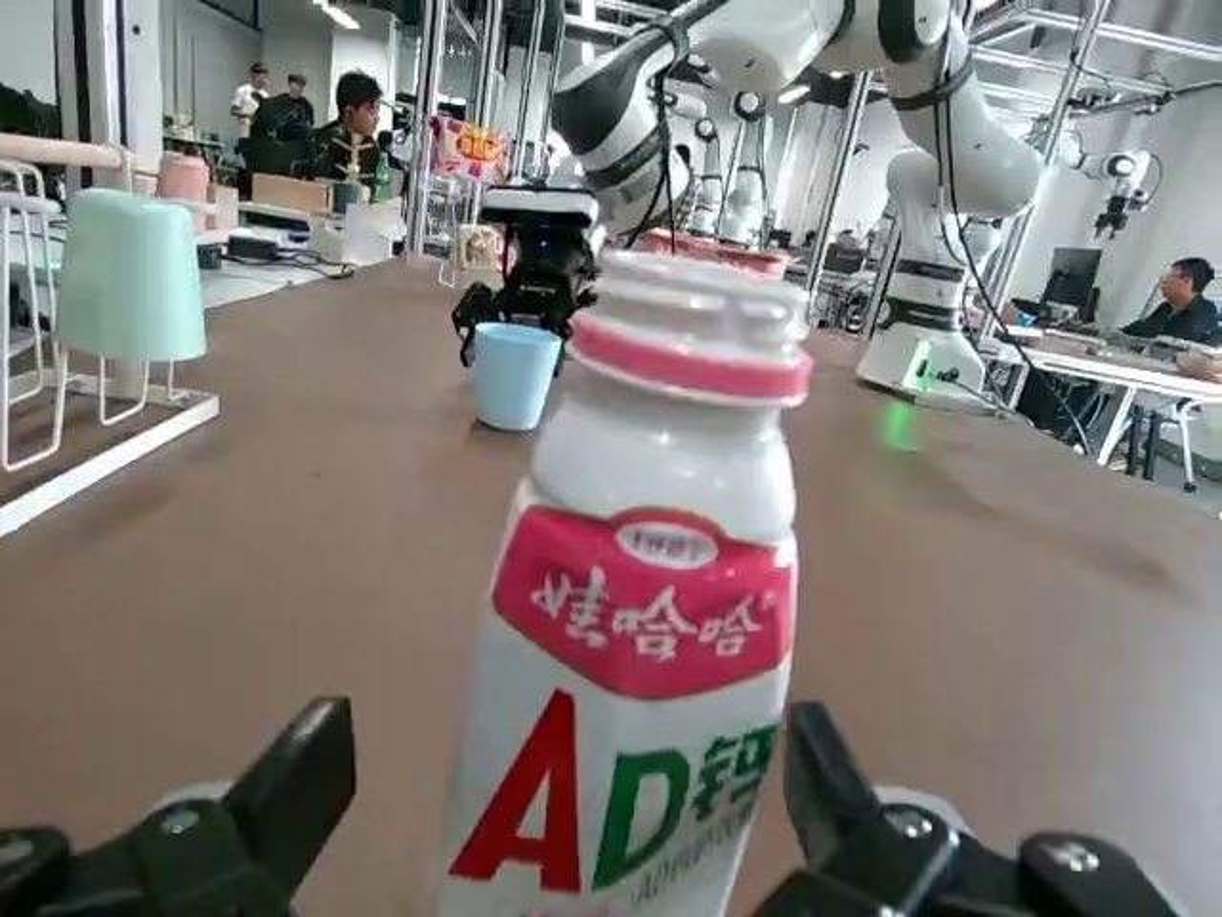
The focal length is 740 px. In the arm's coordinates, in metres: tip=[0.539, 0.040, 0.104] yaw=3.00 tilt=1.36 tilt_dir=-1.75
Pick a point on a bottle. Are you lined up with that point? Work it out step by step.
Bottle: pixel (650, 648)
Spot straight below the gripper: below the picture
Offset right in the picture ≈ 0.008 m
Offset up in the picture ≈ -0.030 m (measured parallel to the ground, though from here the point appears above the landing spot)
Picture right, in the arm's axes = (cos(yaw), sin(yaw)) = (cos(3.00), sin(3.00)) = (-0.990, 0.141)
Picture up, in the arm's axes = (-sin(yaw), cos(yaw)) = (-0.141, -0.990)
Move = offset right × picture right + offset up × picture up = 0.008 × (-0.990, 0.141) + (-0.030) × (-0.141, -0.990) = (-0.004, 0.031) m
Goal = tip + move = (0.539, 0.040) + (-0.004, 0.031) = (0.535, 0.071) m
Length of the move = √((-0.004)² + 0.031²) = 0.031 m
Lined up (within 0.02 m)? 0.031 ≥ 0.02, so no
